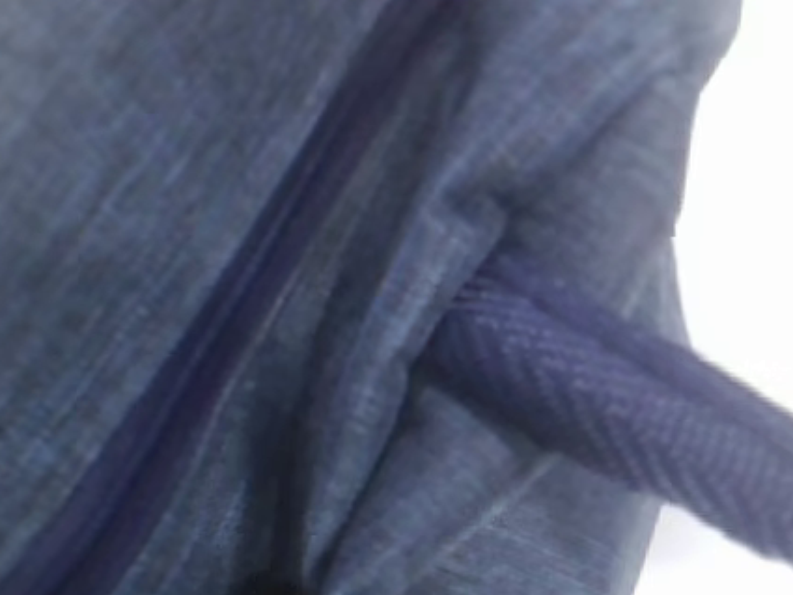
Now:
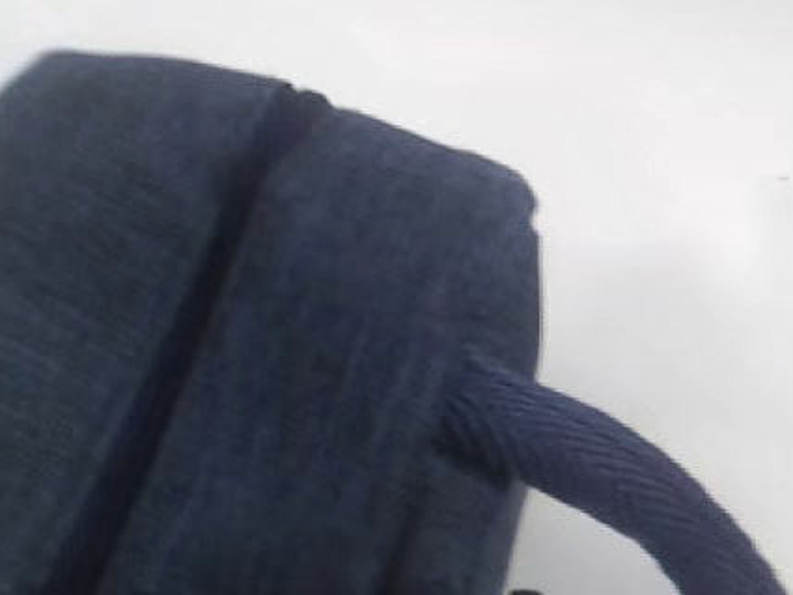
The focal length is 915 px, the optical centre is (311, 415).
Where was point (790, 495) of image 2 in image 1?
out of view
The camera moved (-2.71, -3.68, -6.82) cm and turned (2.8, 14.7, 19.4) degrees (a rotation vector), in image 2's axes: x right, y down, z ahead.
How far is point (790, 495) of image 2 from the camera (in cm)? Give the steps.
Match in image 1: out of view, so can't triangulate
Depth ~ 25.3 cm
